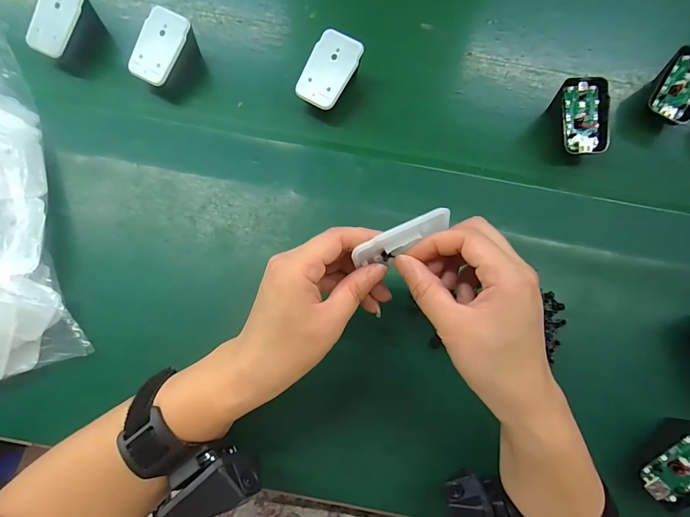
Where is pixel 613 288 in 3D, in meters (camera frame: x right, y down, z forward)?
(0.239, 0.027, 0.328)

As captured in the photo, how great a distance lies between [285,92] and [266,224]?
143 millimetres

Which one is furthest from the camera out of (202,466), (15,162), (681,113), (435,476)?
(681,113)

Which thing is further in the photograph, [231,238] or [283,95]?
[283,95]

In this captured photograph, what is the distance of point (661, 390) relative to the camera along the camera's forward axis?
315 mm

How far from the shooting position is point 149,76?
1.137ft

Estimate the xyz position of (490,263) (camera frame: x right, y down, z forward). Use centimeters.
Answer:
(8.3, 0.3, 21.0)

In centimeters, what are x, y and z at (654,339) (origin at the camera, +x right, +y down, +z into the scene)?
(26.9, 7.1, 32.1)

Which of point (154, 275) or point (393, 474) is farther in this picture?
point (154, 275)

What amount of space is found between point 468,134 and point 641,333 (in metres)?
0.239

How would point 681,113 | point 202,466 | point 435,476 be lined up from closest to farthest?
point 202,466 < point 435,476 < point 681,113

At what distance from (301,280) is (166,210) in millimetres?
192

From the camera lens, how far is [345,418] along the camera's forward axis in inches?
12.03

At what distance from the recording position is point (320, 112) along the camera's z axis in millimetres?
367

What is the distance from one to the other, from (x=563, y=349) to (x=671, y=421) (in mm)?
100

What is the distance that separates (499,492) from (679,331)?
0.700 ft

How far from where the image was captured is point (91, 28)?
363mm

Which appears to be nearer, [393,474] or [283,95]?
[393,474]

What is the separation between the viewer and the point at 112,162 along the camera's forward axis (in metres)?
0.344

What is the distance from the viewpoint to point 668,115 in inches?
13.98

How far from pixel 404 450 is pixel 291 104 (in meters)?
0.333

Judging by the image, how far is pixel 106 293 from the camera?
317 mm

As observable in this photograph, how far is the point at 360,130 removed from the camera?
0.368 m
